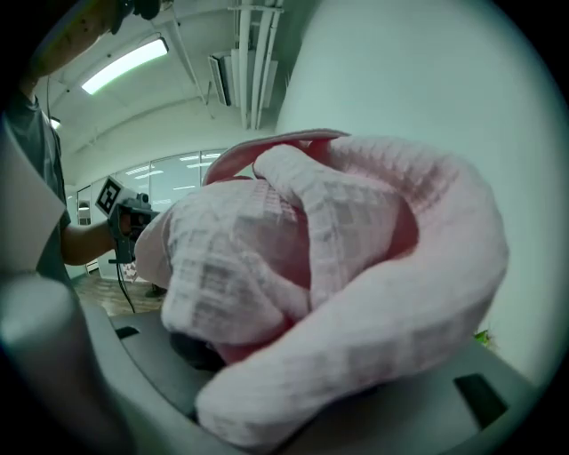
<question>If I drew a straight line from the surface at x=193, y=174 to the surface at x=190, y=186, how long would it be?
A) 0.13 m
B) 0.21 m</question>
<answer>B) 0.21 m</answer>
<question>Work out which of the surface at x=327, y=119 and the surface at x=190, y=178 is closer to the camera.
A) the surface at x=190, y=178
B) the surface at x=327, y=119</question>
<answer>B) the surface at x=327, y=119</answer>
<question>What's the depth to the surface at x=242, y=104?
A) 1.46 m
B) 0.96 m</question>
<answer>A) 1.46 m</answer>
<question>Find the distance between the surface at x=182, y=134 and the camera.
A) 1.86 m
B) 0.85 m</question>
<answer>A) 1.86 m</answer>
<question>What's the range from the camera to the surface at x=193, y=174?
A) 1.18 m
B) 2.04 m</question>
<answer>B) 2.04 m</answer>
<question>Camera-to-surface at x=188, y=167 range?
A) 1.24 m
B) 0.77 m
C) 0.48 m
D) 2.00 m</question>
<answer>D) 2.00 m</answer>
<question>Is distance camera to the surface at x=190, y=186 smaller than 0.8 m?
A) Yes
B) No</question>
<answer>B) No</answer>
